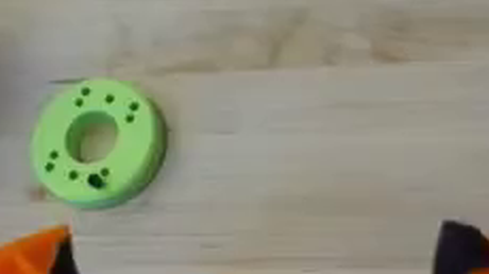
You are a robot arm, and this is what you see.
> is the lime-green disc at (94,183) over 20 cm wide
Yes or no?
no
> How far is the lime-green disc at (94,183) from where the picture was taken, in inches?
19.9 in
